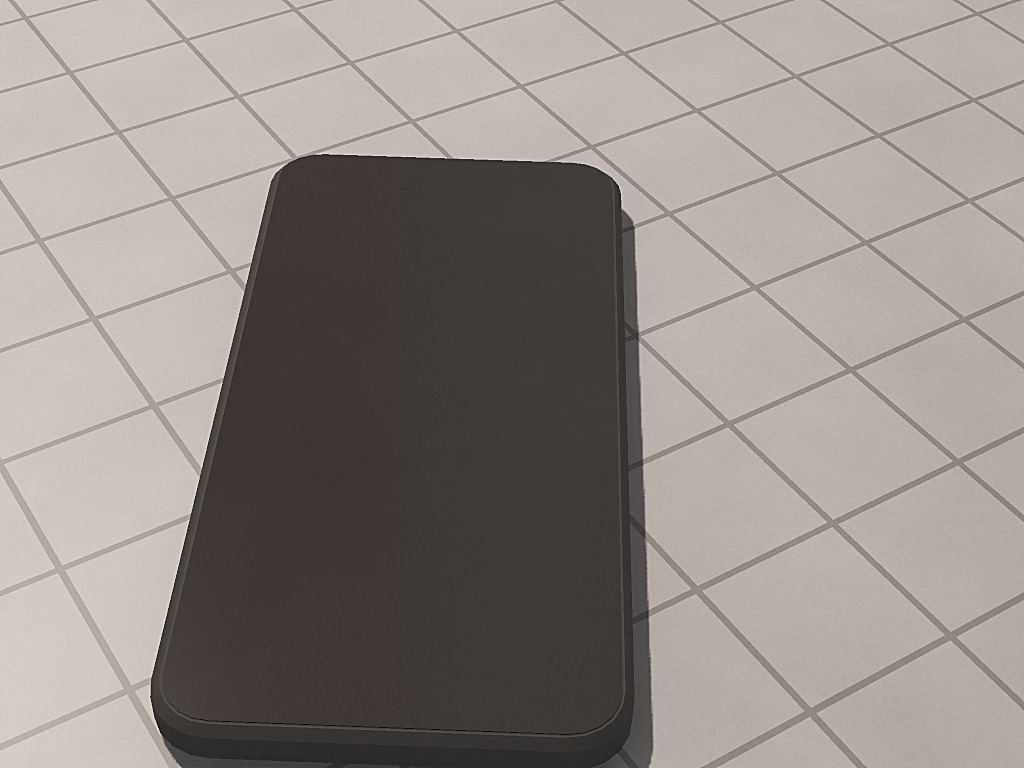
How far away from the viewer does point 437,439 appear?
0.300m

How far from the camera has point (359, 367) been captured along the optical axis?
31.4 cm

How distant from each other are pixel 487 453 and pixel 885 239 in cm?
11.3

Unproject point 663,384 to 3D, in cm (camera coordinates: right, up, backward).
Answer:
(2.9, 0.0, -32.4)

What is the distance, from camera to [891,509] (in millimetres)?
300

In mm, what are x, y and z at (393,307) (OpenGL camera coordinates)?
(-23, 15, -327)

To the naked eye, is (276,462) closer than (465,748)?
No

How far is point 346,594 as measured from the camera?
0.272 metres

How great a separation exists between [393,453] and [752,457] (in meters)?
0.066

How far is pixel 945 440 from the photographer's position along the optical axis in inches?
12.36

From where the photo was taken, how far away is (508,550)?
0.919 feet

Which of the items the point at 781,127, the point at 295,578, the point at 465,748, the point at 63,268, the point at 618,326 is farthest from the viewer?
the point at 781,127

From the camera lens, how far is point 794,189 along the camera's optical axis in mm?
373

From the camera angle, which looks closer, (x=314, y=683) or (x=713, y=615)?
(x=314, y=683)

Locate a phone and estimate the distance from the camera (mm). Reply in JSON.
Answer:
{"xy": [415, 479], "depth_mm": 292}

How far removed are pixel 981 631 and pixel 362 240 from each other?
0.143 metres

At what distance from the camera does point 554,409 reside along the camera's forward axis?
306mm

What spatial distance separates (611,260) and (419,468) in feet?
0.229
